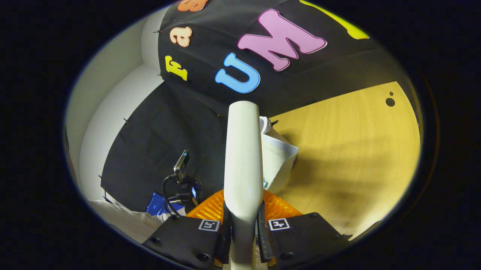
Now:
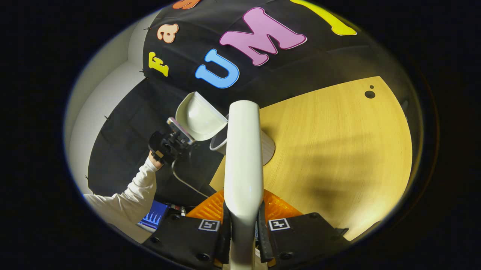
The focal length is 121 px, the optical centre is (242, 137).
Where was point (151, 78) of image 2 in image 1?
[170, 82]
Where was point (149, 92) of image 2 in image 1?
[168, 96]
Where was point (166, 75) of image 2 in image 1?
[185, 79]
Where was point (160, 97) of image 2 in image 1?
[180, 101]
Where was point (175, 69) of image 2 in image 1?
[194, 73]
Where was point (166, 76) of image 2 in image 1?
[185, 80]
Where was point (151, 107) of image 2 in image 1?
[171, 111]
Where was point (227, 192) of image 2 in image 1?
on the gripper
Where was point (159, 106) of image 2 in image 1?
[179, 110]
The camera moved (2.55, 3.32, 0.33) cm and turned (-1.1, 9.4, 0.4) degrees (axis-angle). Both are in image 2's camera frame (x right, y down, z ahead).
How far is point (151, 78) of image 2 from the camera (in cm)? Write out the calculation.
Same point in image 1: (170, 82)
Lens distortion: too large to triangulate
Estimated depth ≈ 136.4 cm
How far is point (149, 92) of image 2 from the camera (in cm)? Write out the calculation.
Same point in image 1: (168, 96)
Lens distortion: too large to triangulate
Estimated depth ≈ 143.5 cm
